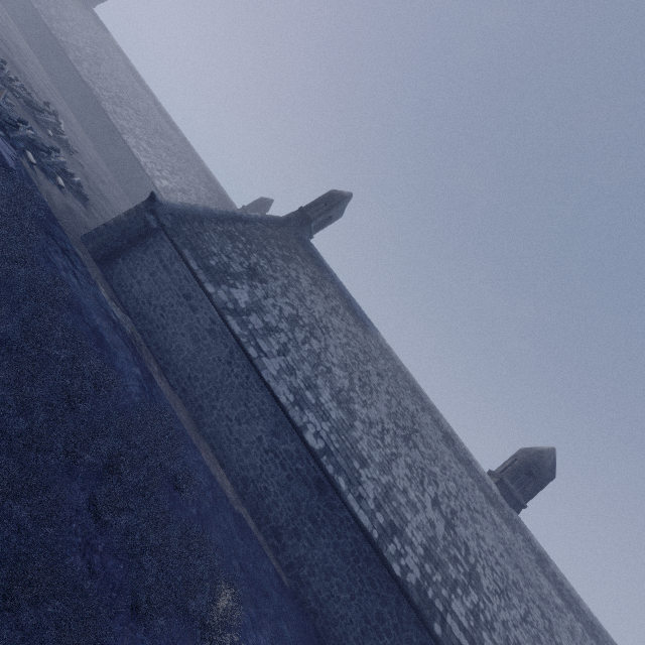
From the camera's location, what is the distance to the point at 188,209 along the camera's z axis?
14078 mm

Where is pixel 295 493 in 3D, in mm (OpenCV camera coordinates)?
(-895, 5727, 10812)

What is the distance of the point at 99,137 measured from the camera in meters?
32.8

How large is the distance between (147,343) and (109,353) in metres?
3.11

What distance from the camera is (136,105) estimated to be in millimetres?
38000

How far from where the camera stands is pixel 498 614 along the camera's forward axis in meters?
12.0

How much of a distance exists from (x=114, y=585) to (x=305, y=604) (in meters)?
7.77

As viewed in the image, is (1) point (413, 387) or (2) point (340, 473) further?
(1) point (413, 387)

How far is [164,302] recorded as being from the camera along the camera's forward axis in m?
12.3

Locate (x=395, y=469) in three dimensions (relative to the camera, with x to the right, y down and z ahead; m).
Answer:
(2.93, 5.88, 12.94)

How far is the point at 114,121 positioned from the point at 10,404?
39776 millimetres

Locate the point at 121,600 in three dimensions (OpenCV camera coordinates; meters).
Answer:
(-2.89, 4.00, 4.64)

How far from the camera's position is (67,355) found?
6.50 m

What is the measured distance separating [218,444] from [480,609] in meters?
11.0

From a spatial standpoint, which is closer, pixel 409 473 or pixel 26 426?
pixel 26 426

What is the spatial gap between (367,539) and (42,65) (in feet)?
174

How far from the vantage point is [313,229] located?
20.6 m

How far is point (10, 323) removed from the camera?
18.6 ft

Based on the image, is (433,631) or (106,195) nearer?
(433,631)

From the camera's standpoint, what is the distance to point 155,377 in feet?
35.0

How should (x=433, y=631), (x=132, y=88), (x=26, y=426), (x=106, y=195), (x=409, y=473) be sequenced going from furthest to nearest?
(x=132, y=88) > (x=106, y=195) > (x=409, y=473) > (x=433, y=631) > (x=26, y=426)

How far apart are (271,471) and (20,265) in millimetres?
8882

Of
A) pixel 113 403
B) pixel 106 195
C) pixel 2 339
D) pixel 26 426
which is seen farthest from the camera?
pixel 106 195
